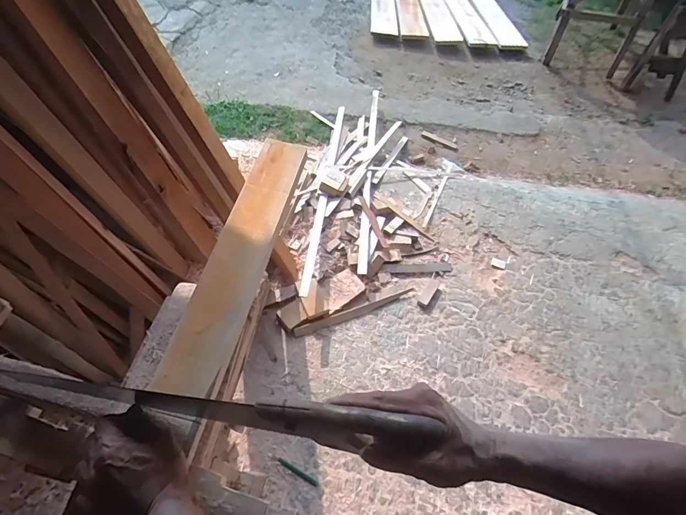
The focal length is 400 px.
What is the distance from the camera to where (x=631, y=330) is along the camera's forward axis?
1.448 m

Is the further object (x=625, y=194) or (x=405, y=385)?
(x=625, y=194)

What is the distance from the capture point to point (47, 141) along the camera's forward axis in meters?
0.885

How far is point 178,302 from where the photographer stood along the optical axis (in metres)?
0.635

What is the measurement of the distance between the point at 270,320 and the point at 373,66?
202.9 cm

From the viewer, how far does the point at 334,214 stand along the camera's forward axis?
1.571 m

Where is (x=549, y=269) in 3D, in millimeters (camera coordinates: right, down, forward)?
(827, 50, 1592)

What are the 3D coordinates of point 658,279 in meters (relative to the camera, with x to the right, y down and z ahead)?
(1.275, 0.088, 1.602)

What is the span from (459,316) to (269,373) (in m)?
0.706

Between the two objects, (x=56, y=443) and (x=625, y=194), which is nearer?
(x=56, y=443)

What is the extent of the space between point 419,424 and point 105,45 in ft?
3.052

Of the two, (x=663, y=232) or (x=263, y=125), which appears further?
(x=263, y=125)

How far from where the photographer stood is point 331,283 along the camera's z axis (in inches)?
57.13

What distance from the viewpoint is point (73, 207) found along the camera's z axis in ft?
3.163

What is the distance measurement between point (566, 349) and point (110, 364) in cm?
146.9

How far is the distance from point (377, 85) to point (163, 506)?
8.430 ft

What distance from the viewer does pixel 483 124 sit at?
231.5cm

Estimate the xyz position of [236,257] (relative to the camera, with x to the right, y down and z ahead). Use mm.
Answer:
(-158, 0, 589)

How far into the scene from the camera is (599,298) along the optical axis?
5.012 ft

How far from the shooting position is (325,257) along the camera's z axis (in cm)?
149.0

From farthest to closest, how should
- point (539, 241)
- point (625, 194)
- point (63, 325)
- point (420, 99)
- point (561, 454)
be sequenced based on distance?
point (420, 99) > point (625, 194) > point (539, 241) > point (63, 325) > point (561, 454)

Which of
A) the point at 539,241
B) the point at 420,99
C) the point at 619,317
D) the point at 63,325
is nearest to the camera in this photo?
the point at 63,325

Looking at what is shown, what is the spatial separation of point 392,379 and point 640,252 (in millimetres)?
1227
